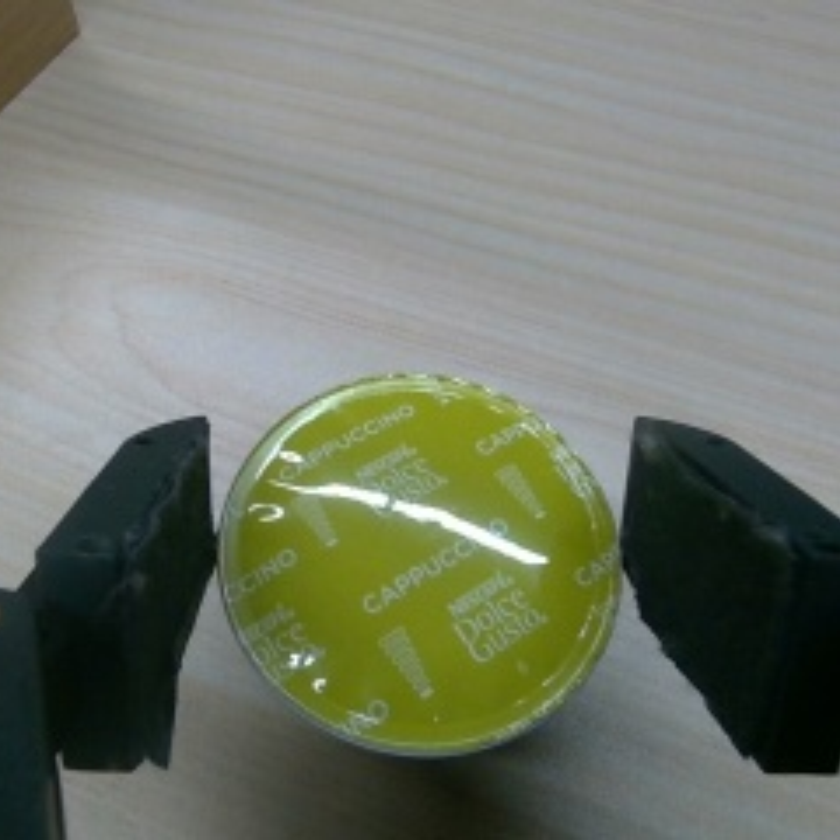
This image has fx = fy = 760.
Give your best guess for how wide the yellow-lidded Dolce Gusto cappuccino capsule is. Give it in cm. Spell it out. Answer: four centimetres
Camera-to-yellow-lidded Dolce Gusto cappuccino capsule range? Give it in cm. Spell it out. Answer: eight centimetres
